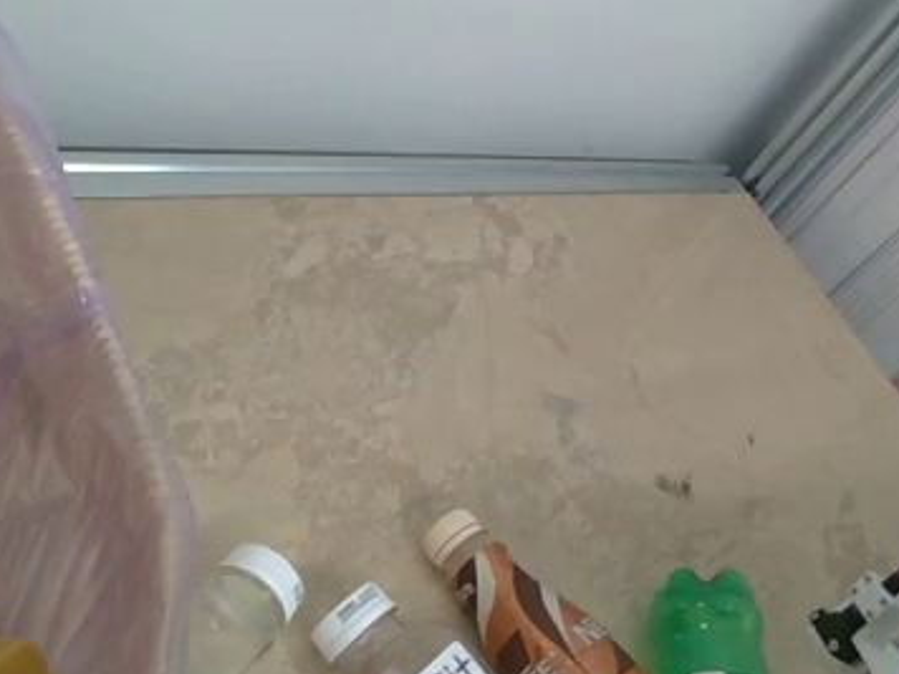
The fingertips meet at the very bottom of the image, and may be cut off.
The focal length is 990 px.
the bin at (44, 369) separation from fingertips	12.6 cm
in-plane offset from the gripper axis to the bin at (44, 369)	8.2 cm left, 2.1 cm down
